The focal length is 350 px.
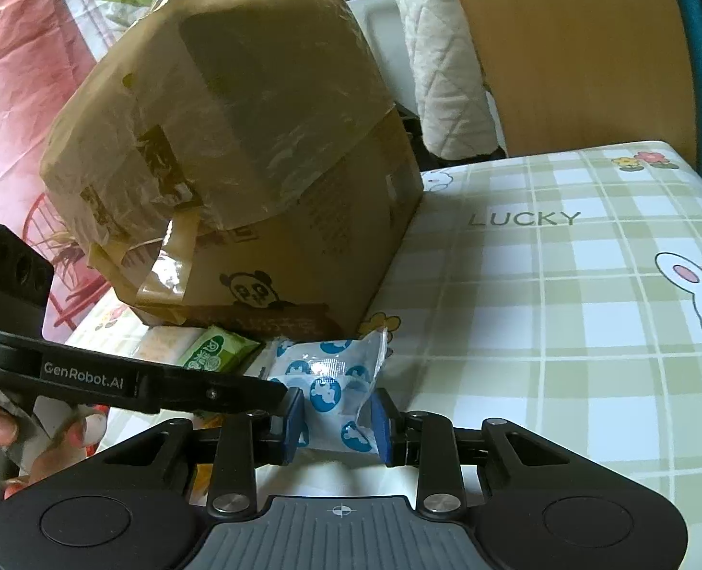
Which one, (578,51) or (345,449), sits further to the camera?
(578,51)

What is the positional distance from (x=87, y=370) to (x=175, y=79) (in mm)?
129

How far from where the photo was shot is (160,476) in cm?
5.9

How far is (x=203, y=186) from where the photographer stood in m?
0.170

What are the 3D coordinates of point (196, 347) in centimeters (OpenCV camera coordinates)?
(-11.6, 4.6, 25.1)

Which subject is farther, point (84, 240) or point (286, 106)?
point (84, 240)

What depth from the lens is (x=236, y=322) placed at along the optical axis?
0.258 meters

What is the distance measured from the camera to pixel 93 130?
0.163 meters

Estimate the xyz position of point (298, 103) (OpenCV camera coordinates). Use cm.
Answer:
(-2.8, -10.1, 18.0)

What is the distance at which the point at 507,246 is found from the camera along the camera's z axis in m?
0.237

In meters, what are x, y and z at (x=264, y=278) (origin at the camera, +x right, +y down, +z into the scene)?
(-0.050, -0.004, 0.207)

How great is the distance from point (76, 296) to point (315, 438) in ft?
3.621

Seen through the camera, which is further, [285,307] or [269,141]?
[285,307]

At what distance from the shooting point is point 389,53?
1.171 m

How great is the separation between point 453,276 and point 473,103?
21.65 inches

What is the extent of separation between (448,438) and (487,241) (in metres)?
0.199

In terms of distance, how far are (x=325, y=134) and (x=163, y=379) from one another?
15.9 cm

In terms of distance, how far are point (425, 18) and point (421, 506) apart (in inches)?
28.47

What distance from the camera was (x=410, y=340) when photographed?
205mm

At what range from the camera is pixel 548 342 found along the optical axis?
0.164 meters

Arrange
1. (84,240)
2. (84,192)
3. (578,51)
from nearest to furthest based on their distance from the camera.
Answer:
(84,192) → (84,240) → (578,51)

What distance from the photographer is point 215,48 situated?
5.10 inches

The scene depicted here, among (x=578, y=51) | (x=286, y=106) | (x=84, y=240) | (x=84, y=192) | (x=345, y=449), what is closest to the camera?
(x=345, y=449)
